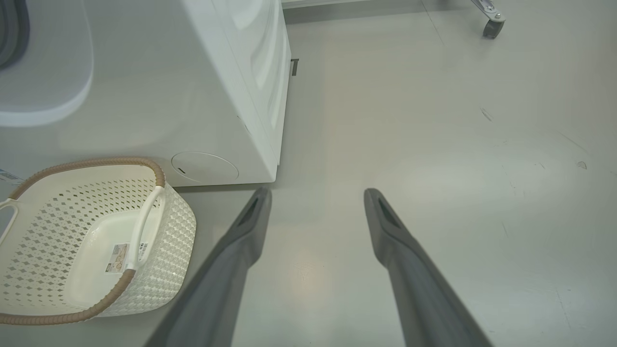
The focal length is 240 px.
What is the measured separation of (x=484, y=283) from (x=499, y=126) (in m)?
0.36

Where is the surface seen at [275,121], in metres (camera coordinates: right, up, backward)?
(-0.067, 0.154, -0.503)

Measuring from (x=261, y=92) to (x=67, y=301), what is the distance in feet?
1.68

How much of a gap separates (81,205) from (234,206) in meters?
0.30

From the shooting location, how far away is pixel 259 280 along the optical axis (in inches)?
15.73

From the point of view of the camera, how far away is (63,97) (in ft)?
1.01

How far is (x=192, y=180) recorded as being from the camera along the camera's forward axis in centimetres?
45.6

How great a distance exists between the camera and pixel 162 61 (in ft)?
0.82

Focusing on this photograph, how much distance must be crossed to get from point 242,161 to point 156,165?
12.8 cm

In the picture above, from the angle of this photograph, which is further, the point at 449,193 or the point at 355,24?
the point at 355,24

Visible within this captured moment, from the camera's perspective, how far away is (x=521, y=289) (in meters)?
0.34

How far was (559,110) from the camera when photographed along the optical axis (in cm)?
51.5

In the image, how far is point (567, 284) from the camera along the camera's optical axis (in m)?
0.33

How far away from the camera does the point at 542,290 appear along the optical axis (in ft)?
1.10

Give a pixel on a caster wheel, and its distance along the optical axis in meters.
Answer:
[493, 26], 0.688 meters

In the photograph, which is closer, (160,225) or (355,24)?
(160,225)

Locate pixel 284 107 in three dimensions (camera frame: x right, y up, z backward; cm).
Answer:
(-5.8, 22.0, -60.1)

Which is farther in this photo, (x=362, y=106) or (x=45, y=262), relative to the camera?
(x=362, y=106)

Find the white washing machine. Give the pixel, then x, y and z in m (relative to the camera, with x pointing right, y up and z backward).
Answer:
[231, 96], at (-0.095, 0.122, -0.294)
